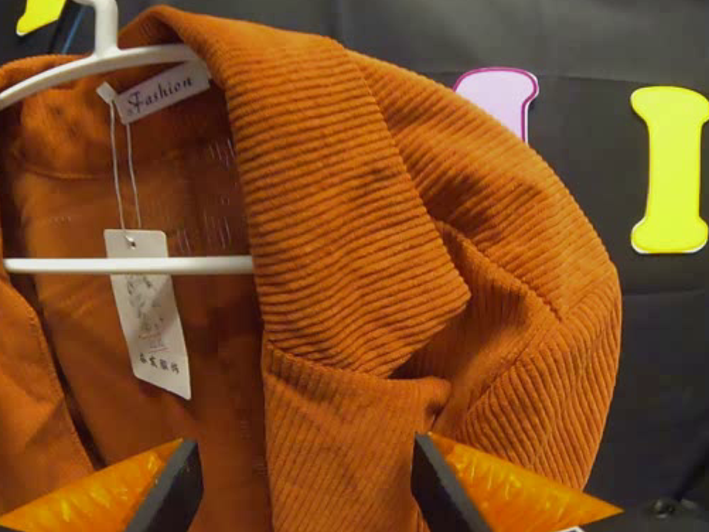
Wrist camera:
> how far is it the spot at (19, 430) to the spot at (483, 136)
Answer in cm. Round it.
Looks like 26 cm.
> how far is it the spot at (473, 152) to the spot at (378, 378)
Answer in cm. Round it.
Looks like 9 cm.
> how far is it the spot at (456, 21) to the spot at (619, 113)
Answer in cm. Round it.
Looks like 29 cm.
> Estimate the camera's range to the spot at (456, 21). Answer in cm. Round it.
It's about 58 cm away.
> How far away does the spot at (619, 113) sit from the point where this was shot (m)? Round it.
Roughly 0.55 m from the viewpoint.
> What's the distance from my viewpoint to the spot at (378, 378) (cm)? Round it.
Somewhere near 14 cm.
